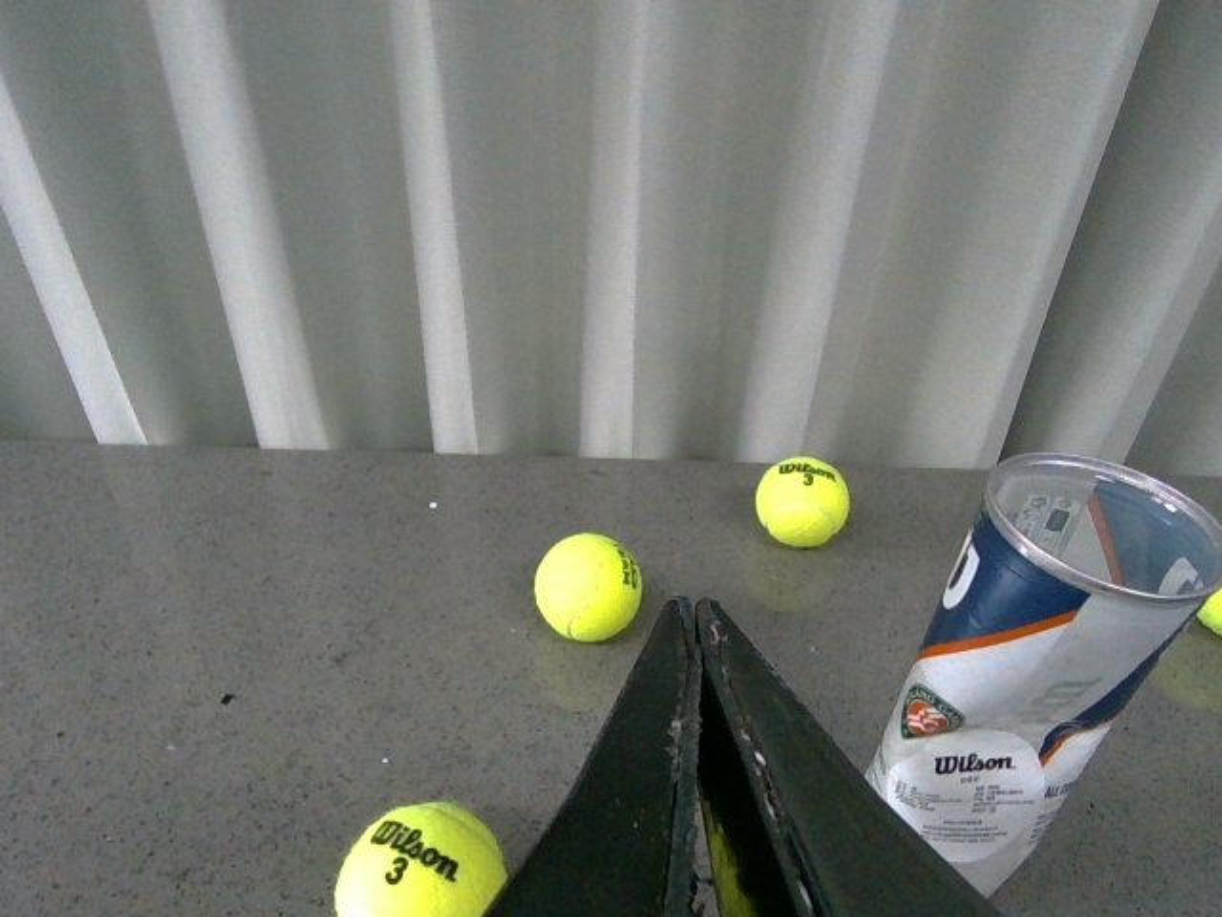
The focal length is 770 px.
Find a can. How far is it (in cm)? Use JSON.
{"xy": [1089, 639], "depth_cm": 23.9}
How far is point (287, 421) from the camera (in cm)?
66.4
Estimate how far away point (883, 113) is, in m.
0.54
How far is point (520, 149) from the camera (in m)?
0.56
